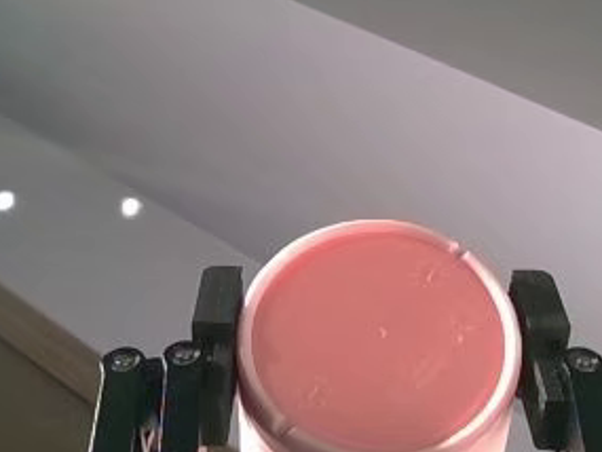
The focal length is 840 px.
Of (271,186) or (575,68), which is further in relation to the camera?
(271,186)

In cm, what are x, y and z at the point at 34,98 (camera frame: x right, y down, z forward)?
(-43.7, -21.1, 137.1)

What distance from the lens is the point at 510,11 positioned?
770mm

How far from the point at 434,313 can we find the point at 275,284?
32mm

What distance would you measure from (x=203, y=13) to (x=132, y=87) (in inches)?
10.31

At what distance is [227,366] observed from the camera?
15.8 cm

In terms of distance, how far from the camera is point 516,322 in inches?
6.52

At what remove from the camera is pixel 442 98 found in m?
0.76

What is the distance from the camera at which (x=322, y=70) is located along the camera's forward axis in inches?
33.31

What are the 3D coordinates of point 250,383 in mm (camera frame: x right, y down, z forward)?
(-9, 29, 157)

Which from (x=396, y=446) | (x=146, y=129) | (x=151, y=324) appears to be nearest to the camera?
(x=396, y=446)

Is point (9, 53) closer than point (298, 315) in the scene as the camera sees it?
No

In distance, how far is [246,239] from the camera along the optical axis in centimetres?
125.1

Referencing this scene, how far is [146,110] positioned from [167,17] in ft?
0.73

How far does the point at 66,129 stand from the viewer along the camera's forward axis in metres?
1.38

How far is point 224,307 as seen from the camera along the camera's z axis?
0.550 feet

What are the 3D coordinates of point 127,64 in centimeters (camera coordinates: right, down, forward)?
(-22.7, -21.3, 109.2)

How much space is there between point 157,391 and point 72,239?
130.0cm

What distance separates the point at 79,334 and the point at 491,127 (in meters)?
0.81

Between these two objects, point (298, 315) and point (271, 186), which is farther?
point (271, 186)

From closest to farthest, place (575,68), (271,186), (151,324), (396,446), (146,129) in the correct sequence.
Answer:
(396,446), (575,68), (271,186), (146,129), (151,324)

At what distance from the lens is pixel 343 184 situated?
971 mm

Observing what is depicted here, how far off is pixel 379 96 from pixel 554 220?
206 mm
